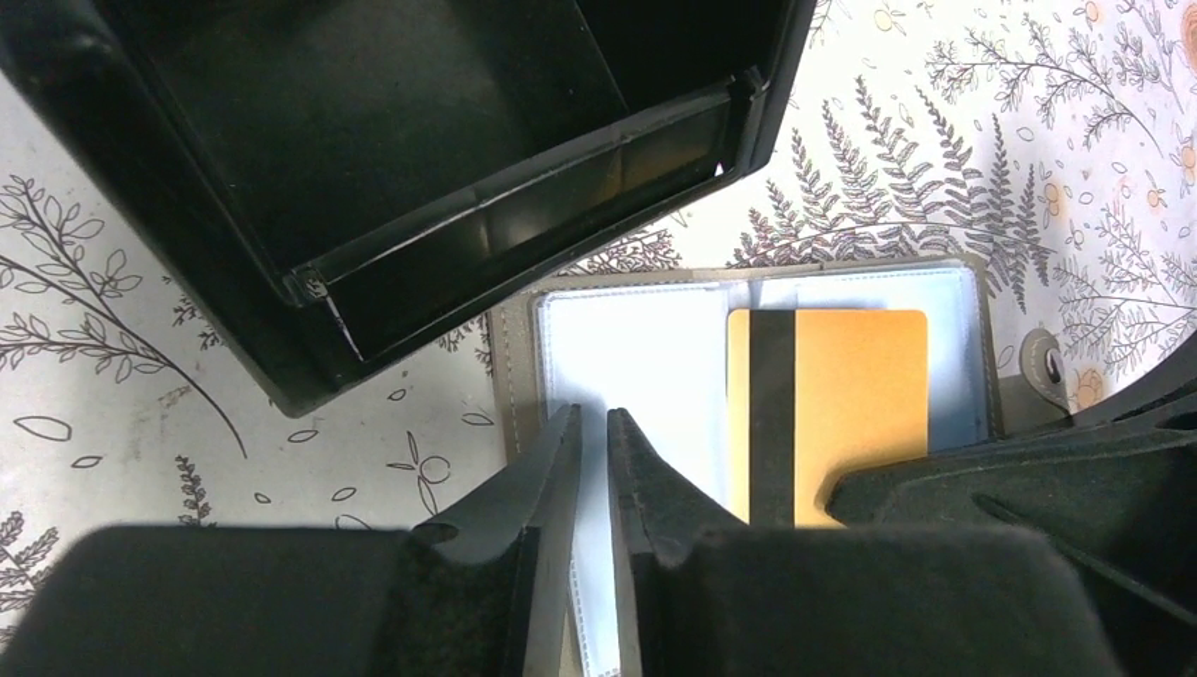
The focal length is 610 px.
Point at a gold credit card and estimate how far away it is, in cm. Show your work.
Location: (825, 366)
Edges: (729, 417), (928, 417)
Apparent size = 928 - 729 = 199 px
True size ≈ 5.7 cm
Depth = focal length * true size / apparent size = 610 * 5.7 / 199 = 17.5 cm
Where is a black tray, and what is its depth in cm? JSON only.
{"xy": [363, 155], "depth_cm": 13.7}
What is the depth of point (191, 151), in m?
0.07
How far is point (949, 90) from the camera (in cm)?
22.4
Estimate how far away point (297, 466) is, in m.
0.13
